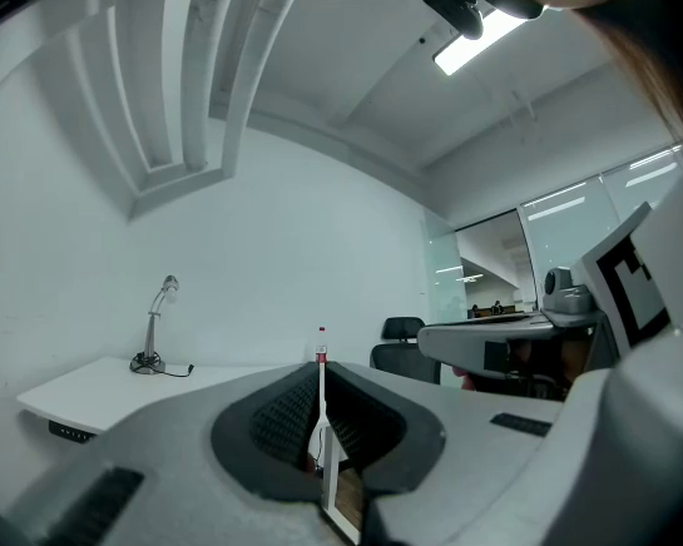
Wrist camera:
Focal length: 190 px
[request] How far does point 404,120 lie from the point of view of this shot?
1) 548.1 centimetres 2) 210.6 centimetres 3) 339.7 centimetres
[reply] 2)
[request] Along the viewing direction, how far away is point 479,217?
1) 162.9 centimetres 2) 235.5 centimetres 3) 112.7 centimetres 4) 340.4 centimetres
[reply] 2)
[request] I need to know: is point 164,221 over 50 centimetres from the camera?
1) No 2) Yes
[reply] 2)
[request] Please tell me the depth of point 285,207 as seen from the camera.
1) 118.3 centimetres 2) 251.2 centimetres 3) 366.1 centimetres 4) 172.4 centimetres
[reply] 1)
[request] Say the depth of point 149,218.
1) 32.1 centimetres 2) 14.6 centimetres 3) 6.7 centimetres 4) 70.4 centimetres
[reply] 4)
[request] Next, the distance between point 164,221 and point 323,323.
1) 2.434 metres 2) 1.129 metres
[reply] 2)
